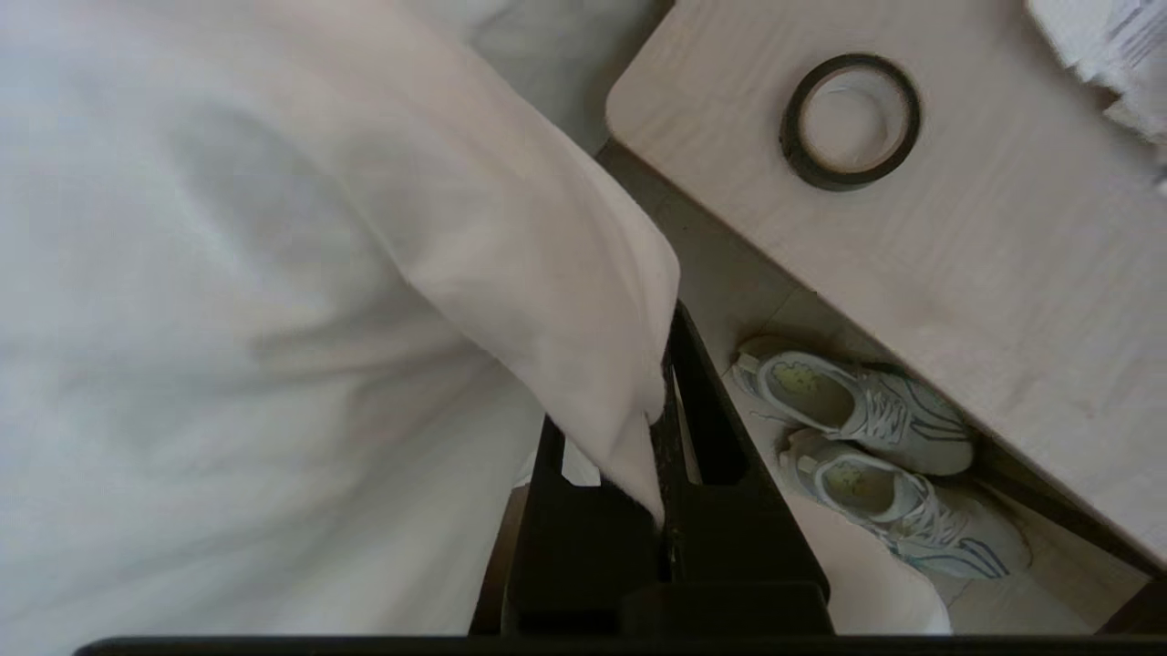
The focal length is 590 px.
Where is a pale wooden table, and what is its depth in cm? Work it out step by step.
Pixel: (956, 273)
Opposite edges: (878, 340), (1078, 85)
Span in pixels = √((1078 − 878)² + (340 − 85)²) = 324 px
Actual span ≈ 16.1 cm
Depth = focal length × actual span ÷ span in pixels = 590 × 16.1 ÷ 324 = 29.3 cm
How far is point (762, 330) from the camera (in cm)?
86.7
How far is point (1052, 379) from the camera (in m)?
0.295
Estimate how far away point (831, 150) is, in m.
0.303
